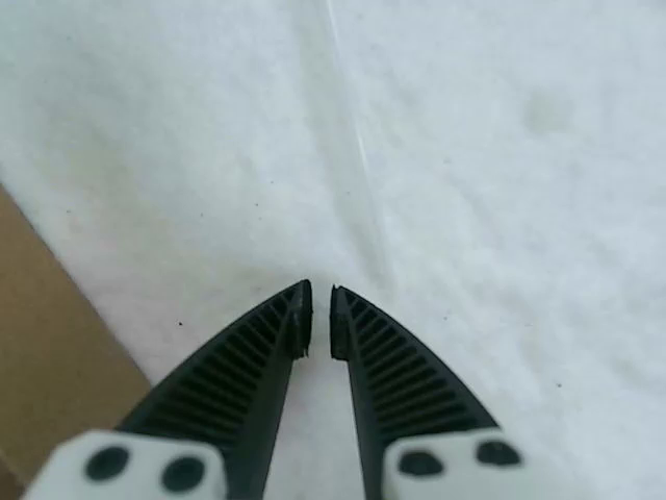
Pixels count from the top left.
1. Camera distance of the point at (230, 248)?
140 mm
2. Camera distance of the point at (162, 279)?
145 mm
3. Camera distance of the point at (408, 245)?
132 mm
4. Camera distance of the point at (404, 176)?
128 mm
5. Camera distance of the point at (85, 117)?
138 mm
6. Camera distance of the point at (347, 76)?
124 mm
